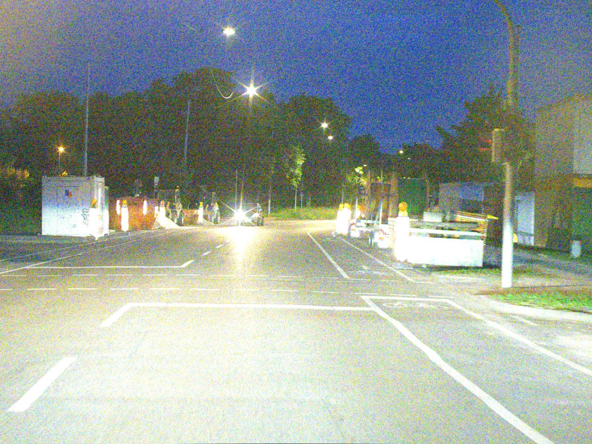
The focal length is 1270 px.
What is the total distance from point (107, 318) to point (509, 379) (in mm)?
5964

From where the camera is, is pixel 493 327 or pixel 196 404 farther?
pixel 493 327

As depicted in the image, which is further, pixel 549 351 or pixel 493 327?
pixel 493 327

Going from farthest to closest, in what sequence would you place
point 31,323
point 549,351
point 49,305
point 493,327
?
point 49,305, point 493,327, point 31,323, point 549,351

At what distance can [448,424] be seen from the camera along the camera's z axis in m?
8.62

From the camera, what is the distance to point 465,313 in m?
17.3

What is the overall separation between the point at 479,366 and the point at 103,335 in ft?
13.5

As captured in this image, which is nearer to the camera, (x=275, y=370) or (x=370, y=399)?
(x=370, y=399)

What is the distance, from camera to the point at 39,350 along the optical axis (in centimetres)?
1218

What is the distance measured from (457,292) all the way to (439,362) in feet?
30.9

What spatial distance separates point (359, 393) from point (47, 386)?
2.45 m

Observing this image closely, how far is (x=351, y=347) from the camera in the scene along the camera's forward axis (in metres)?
12.8

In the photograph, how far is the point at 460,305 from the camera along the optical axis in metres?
18.7

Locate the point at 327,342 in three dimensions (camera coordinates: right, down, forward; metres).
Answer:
(0.33, 1.24, 13.21)

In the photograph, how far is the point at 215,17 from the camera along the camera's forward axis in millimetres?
47084

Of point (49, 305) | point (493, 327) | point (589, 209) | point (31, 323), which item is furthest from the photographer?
point (589, 209)

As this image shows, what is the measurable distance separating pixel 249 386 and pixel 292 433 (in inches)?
81.3

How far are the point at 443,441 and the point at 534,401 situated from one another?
2.02 m

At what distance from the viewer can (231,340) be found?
43.7 feet

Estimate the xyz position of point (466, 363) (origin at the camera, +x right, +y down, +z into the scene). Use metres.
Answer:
(1.60, 1.31, 11.89)

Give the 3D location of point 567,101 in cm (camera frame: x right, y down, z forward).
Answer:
(1013, -445, 4746)

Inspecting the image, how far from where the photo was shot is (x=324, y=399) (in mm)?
9647

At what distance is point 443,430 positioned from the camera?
27.6 feet
